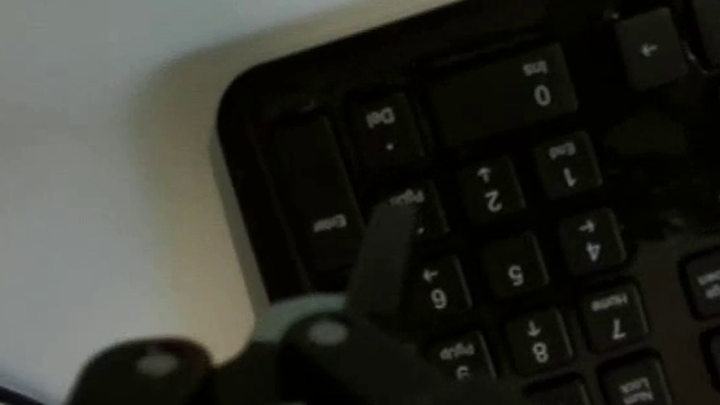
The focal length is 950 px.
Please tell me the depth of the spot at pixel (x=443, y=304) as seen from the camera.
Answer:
22.8 centimeters.
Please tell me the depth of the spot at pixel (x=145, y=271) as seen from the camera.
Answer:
25.6 centimeters.
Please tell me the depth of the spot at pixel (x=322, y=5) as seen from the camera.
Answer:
23.6 centimeters.
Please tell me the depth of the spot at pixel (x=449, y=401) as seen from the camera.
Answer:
9.6 centimeters.
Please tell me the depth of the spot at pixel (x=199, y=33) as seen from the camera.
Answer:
24.1 centimeters.
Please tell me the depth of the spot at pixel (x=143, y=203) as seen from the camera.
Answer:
25.2 centimeters.
